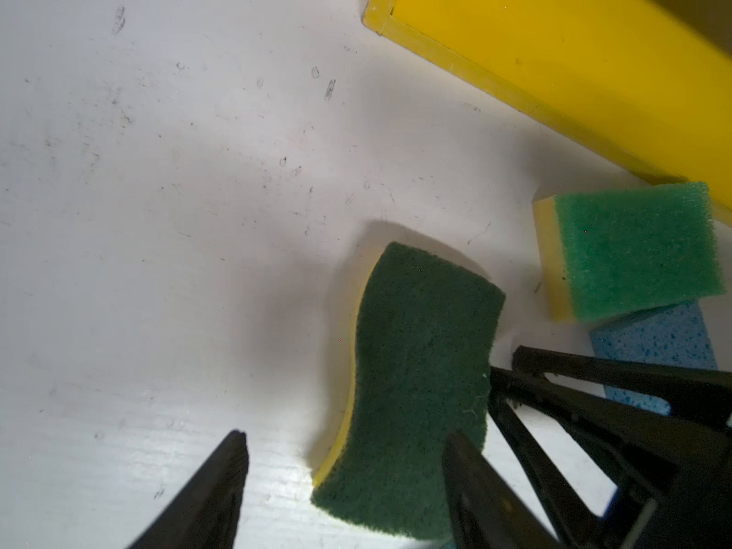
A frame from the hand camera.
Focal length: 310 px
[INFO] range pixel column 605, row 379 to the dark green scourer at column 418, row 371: 0.083 meters.
